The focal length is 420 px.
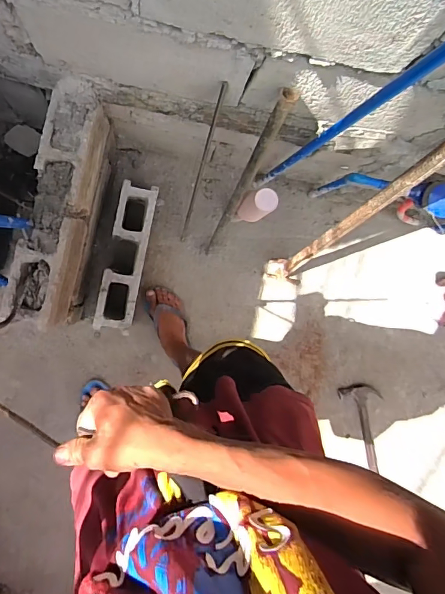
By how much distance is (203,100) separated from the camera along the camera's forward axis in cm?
80.1

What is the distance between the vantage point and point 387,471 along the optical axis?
54.32 inches

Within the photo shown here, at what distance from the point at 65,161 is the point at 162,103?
9.23 inches

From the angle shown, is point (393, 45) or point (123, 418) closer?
point (123, 418)

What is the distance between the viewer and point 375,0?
0.460 meters

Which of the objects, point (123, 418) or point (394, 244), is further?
point (394, 244)

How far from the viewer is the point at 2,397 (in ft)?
3.877

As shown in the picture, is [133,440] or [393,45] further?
[393,45]

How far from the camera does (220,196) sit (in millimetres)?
1254

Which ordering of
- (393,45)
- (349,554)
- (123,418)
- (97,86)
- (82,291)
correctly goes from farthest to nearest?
(82,291)
(97,86)
(393,45)
(123,418)
(349,554)

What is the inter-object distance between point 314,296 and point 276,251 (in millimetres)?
179

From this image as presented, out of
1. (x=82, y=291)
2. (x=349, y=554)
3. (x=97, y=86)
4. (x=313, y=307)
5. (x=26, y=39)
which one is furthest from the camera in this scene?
(x=313, y=307)

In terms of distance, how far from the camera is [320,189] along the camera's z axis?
1.184 metres

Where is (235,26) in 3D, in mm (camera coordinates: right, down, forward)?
(20, -379, 534)

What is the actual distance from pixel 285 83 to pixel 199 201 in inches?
23.83

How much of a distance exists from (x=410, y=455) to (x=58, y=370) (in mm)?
1083

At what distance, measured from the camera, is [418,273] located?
1353 mm

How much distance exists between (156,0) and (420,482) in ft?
4.796

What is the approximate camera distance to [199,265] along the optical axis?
49.52 inches

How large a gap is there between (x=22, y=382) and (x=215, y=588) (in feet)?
3.371

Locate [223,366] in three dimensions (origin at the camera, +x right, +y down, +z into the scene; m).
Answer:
(-0.002, 0.108, 0.727)

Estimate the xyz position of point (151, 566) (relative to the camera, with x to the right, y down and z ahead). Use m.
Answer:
(-0.055, 0.195, 0.346)

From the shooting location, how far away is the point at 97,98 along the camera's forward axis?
2.597ft
